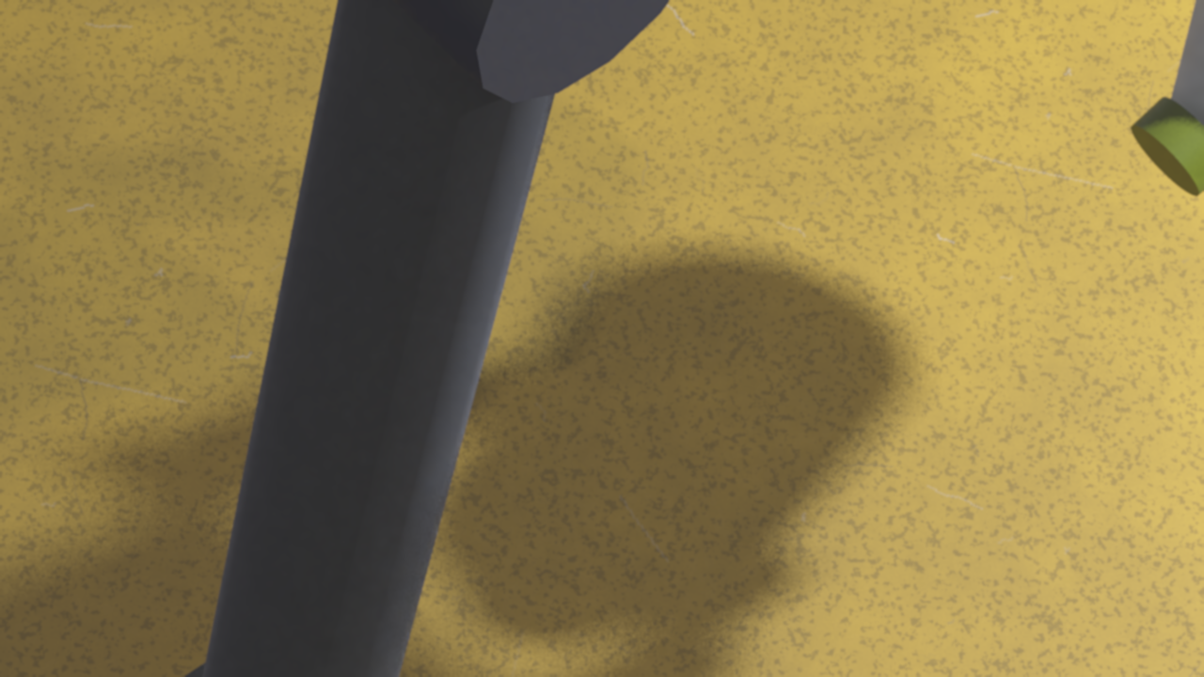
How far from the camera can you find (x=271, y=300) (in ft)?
4.386

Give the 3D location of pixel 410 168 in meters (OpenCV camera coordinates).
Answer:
(-0.041, -0.036, 0.804)

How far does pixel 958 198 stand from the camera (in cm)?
140.0

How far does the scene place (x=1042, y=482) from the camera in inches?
52.30

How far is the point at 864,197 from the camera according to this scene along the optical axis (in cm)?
139.5

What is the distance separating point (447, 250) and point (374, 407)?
5.6cm

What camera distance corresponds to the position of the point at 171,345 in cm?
132.1

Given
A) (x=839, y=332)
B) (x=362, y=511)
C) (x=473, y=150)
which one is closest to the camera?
(x=473, y=150)

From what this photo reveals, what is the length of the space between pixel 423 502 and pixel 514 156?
0.123 metres

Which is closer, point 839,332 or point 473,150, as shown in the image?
point 473,150

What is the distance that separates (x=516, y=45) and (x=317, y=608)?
217 millimetres

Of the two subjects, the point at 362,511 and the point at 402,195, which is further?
the point at 362,511

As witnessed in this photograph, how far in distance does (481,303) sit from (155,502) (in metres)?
0.455

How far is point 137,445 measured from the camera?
1.295 metres

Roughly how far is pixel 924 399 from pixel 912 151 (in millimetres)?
112

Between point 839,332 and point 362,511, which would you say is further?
point 839,332

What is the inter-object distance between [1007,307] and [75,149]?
34.1 cm

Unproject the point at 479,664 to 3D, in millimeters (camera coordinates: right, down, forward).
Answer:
(-41, 108, 1259)

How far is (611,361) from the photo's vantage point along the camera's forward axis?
1338mm

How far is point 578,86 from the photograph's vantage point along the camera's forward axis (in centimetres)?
141.0

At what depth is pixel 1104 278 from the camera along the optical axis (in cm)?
138.5

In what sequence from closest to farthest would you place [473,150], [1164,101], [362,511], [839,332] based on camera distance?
[473,150] → [362,511] → [1164,101] → [839,332]

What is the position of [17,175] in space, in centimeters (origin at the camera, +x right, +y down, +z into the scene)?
(-20.9, -5.8, 135.7)
